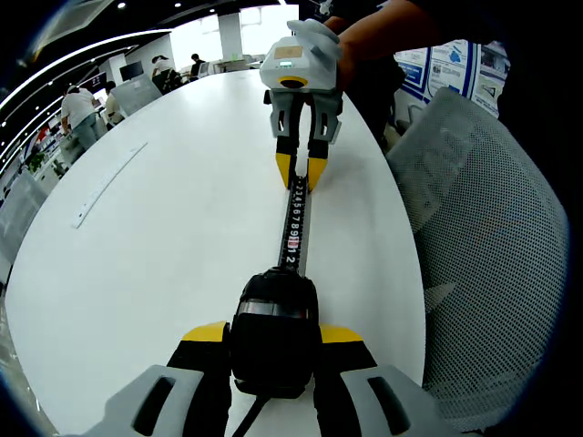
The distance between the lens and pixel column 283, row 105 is 20.2 cm.
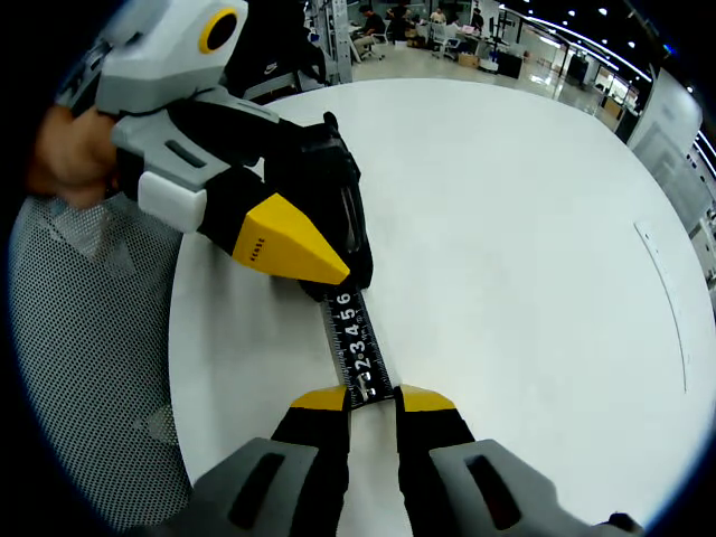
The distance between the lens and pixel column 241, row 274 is 16.5 cm.
